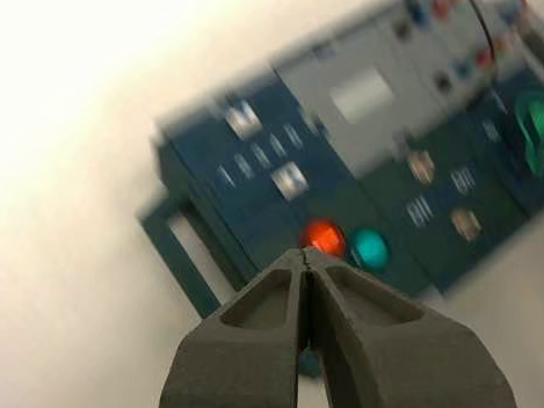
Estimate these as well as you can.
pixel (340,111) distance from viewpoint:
0.384 meters.
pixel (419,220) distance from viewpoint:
0.372 meters.
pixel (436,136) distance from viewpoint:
0.393 meters.
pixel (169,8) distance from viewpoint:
0.478 meters.
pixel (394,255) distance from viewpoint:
0.361 meters.
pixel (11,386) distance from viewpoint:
0.374 meters.
